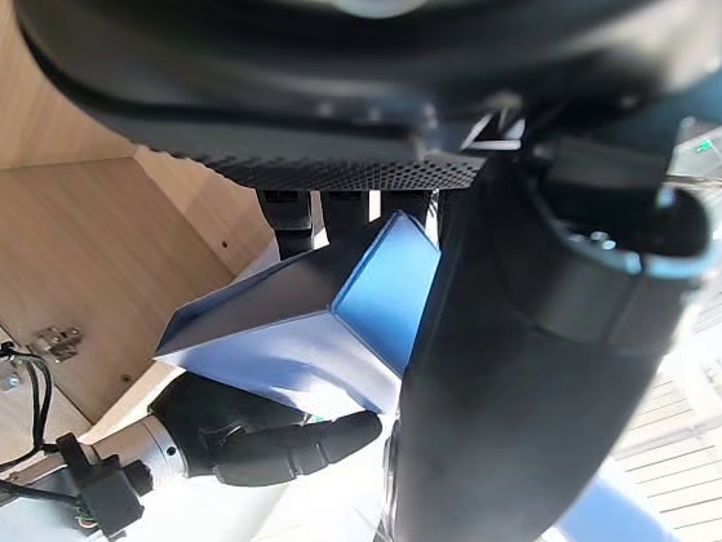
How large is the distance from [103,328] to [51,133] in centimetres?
27.6

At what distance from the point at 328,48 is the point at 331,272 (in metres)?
0.066

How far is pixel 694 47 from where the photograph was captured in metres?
0.042

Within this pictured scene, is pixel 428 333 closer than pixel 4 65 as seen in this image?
Yes

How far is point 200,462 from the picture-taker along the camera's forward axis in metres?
0.239

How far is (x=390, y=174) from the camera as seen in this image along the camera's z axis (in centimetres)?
7.4

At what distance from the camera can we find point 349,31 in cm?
4.2

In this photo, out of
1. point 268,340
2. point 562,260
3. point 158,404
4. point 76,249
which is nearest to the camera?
point 562,260

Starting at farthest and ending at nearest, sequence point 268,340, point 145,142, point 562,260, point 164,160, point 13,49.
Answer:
1. point 164,160
2. point 13,49
3. point 268,340
4. point 145,142
5. point 562,260

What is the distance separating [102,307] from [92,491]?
1.207 feet

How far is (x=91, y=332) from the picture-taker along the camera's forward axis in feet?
1.605

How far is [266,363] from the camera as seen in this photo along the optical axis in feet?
0.534

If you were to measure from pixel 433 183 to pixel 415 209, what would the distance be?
0.051m

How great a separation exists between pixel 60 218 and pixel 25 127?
0.117 metres

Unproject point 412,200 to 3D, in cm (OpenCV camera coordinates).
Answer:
(1.7, -2.3, 12.7)

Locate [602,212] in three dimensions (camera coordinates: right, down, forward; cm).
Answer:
(3.0, -0.7, 4.8)

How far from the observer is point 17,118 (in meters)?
0.494

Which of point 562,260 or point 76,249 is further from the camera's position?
point 76,249

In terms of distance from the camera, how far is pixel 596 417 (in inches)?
1.95

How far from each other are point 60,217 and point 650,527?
0.679 m

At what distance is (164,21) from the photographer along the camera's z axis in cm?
4.2

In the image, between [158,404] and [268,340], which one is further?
[158,404]

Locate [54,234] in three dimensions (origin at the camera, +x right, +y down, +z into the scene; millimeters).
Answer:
(-403, -47, 524)
